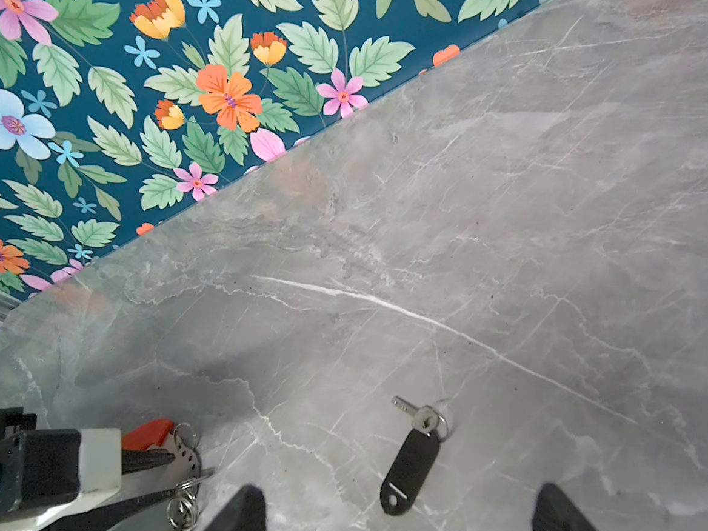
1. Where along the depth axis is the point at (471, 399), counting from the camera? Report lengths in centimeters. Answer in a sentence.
From where the picture was taken, the point at (471, 399) is about 23 centimeters away.
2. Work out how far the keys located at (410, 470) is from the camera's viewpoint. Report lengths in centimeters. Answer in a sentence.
The camera is separated from the keys located at (410, 470) by 23 centimeters.
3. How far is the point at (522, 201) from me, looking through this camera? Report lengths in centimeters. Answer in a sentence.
The estimated depth of the point at (522, 201) from the camera is 29 centimeters.
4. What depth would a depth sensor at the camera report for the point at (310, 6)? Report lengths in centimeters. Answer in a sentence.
The point at (310, 6) lies at roughly 44 centimeters from the camera.
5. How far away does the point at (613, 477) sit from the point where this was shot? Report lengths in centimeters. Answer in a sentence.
The camera sees the point at (613, 477) at a depth of 18 centimeters.
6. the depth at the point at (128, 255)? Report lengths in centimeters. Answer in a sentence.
The camera depth at the point at (128, 255) is 62 centimeters.
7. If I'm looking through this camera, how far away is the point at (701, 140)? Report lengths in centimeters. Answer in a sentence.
The photo places the point at (701, 140) at a depth of 23 centimeters.
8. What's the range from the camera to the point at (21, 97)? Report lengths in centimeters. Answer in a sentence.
The depth of the point at (21, 97) is 53 centimeters.
